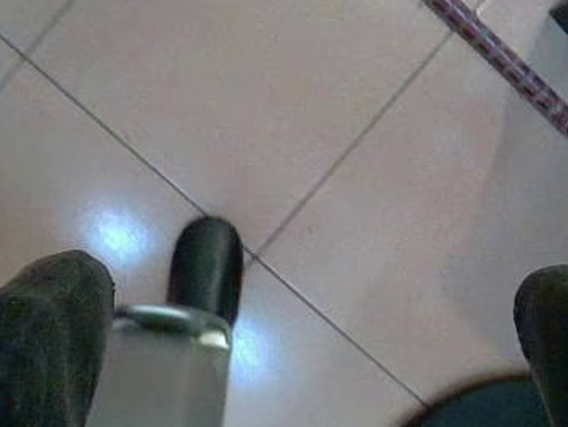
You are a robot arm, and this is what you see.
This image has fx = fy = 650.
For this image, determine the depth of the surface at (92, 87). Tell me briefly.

24.2 in.

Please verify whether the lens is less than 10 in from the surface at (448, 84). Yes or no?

No.

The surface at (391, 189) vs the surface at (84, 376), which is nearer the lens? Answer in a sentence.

It's the surface at (84, 376).

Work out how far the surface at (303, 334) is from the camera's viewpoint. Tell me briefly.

Around 25.8 in.

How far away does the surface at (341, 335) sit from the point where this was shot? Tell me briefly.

25.9 in, roughly.

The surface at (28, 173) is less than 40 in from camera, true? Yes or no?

Yes.

